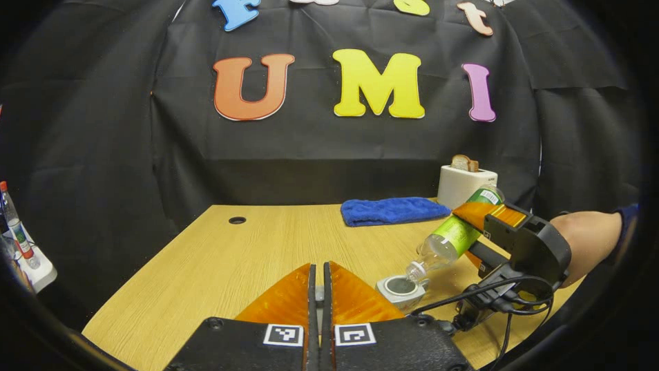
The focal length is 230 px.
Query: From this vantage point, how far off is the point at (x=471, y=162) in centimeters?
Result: Approximately 59cm.
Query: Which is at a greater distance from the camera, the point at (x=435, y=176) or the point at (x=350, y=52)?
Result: I think the point at (x=435, y=176).
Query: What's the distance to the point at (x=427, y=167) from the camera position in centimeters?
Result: About 74cm.
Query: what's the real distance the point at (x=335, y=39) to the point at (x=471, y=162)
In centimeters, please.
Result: Just about 68cm.
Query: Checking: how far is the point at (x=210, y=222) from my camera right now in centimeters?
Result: That's 56cm.
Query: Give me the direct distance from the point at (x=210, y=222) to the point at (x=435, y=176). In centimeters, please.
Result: My estimate is 77cm.
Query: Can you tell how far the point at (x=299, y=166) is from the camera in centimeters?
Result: That's 71cm.
